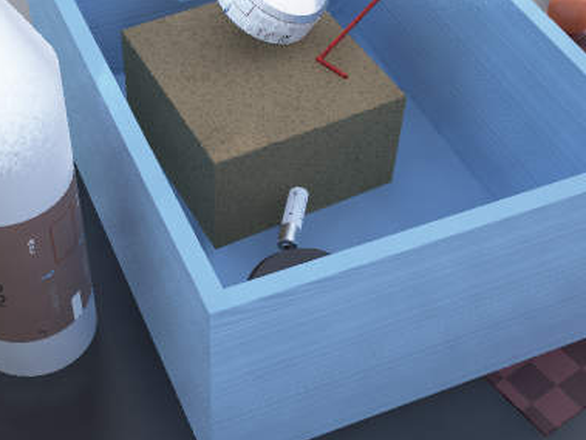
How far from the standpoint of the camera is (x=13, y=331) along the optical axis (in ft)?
2.142

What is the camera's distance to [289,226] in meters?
0.735

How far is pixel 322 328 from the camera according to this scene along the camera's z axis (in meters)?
0.580

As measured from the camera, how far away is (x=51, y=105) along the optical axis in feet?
1.797

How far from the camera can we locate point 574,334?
0.726 metres

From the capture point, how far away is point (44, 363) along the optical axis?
68.5 centimetres

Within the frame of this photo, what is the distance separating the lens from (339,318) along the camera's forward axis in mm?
580

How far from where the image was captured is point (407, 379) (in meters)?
0.669

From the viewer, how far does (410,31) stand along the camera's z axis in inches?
33.73
